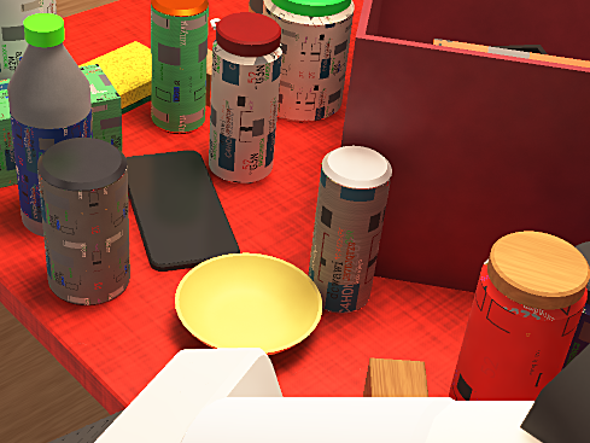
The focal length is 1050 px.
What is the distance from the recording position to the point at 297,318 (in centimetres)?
83.1

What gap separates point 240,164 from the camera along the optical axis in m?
0.957

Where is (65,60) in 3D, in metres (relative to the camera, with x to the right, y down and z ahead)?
(-0.178, -0.124, 0.818)

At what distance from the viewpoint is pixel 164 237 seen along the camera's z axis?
896 millimetres

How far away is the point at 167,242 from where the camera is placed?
0.891 meters

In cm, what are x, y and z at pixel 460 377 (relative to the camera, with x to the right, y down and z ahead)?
(11.9, 11.2, 75.0)

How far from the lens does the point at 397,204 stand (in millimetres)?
842

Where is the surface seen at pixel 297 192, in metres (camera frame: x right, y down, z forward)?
(0.002, -0.027, 0.975)

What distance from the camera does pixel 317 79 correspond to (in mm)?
1032

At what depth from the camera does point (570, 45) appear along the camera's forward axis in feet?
3.816

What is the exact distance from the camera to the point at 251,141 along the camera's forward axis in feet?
3.092

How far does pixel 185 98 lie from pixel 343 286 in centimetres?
28.4

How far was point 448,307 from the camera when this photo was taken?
868 mm
